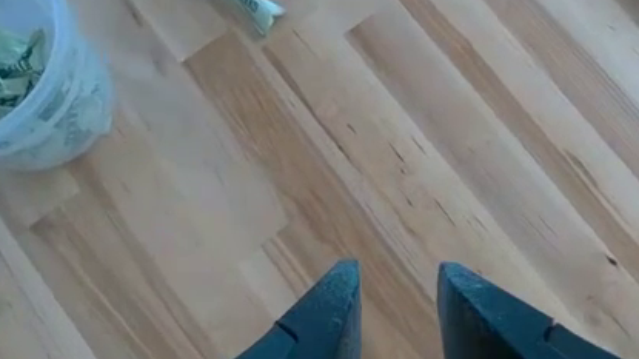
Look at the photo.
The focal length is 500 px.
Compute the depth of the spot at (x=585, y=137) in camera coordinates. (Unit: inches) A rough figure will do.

Looks like 12 in.

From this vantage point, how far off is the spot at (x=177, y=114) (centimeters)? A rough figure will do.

The depth is 31 cm.

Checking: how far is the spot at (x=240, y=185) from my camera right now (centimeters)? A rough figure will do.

It's roughly 30 cm from the lens.

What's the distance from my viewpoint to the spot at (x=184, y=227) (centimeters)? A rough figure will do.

About 29 cm from the camera.

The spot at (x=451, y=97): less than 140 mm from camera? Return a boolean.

false

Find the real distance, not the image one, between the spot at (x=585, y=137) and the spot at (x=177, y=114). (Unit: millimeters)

Somewhere around 249 mm.

